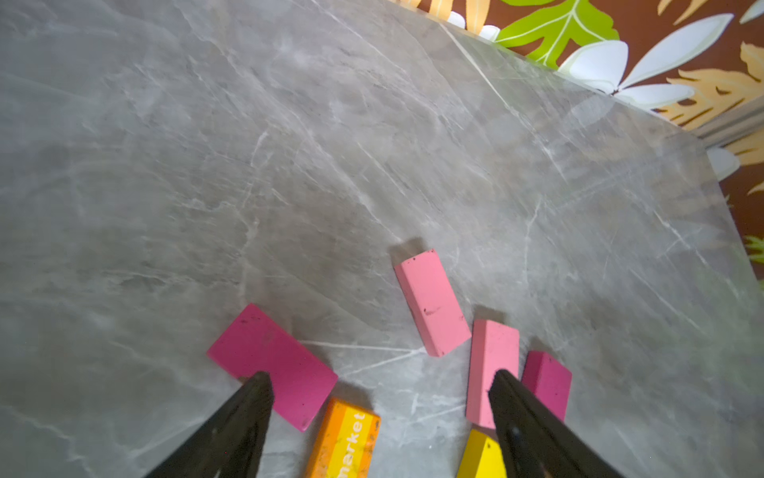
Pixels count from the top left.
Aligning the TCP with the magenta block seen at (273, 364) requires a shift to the left.
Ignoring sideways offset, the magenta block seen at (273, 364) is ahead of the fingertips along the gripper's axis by 3 centimeters.
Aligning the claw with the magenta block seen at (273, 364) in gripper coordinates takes 5 centimeters left and 3 centimeters down.
